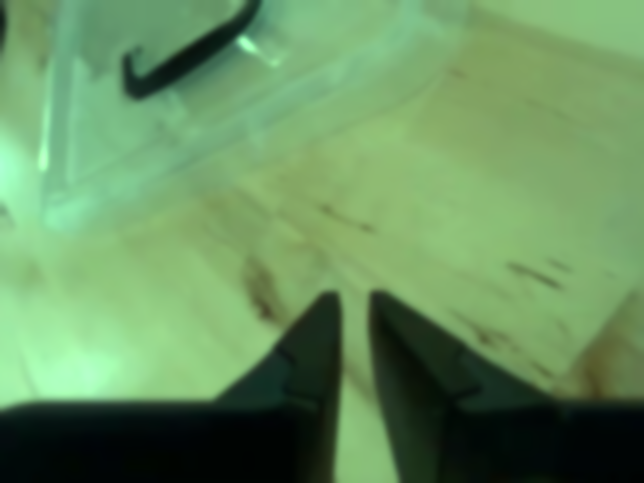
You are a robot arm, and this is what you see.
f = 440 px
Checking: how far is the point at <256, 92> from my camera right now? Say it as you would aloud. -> Twenty centimetres.
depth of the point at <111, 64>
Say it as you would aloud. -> Twenty-eight centimetres.
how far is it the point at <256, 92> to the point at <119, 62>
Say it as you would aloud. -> Thirteen centimetres.
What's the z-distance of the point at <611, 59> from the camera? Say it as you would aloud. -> Thirteen centimetres.
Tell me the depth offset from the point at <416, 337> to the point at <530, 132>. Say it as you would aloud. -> Six centimetres.
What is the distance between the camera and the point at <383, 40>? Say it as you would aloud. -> Seventeen centimetres.
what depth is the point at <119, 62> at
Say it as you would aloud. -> Twenty-eight centimetres.
